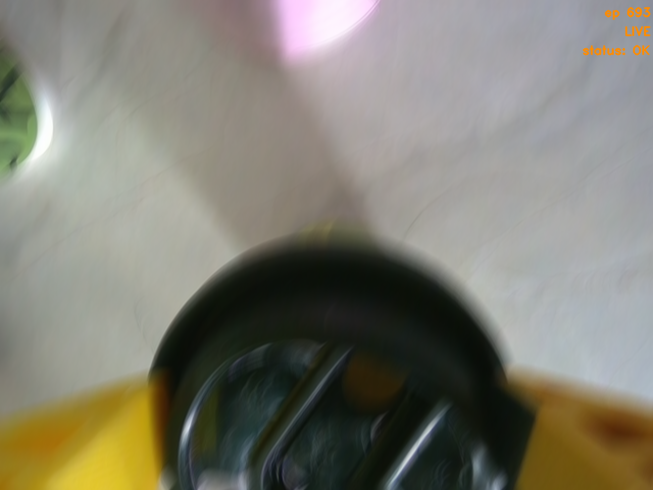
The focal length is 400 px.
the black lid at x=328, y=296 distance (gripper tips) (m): 0.030
